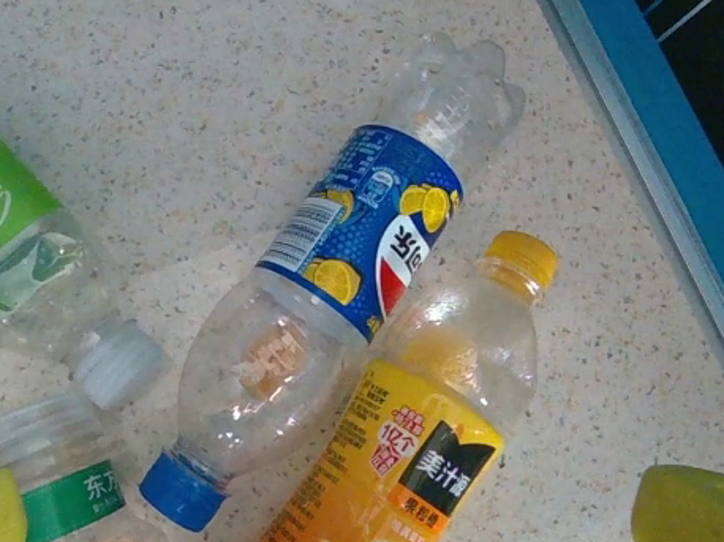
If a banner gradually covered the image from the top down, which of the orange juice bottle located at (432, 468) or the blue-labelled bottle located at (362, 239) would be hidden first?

The blue-labelled bottle.

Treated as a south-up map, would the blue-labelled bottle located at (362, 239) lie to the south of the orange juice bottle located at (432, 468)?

Yes.

